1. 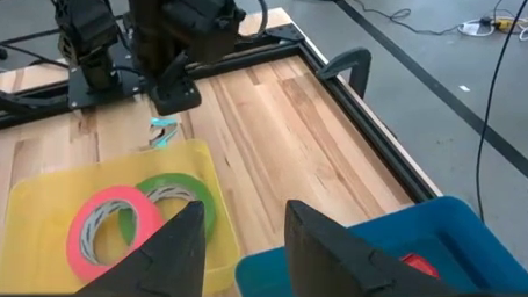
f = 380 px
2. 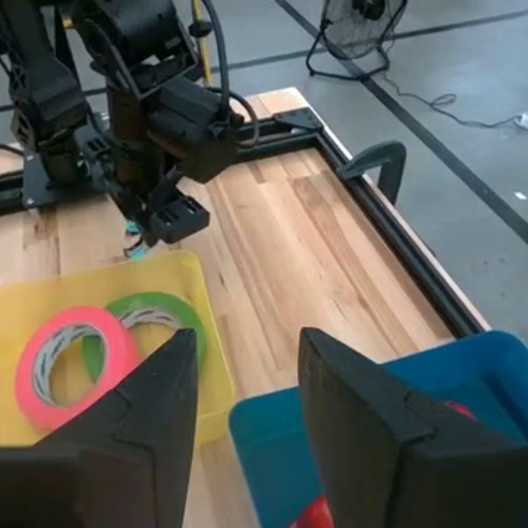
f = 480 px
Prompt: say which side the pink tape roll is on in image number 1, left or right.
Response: Left

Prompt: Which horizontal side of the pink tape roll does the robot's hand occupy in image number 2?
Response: Right

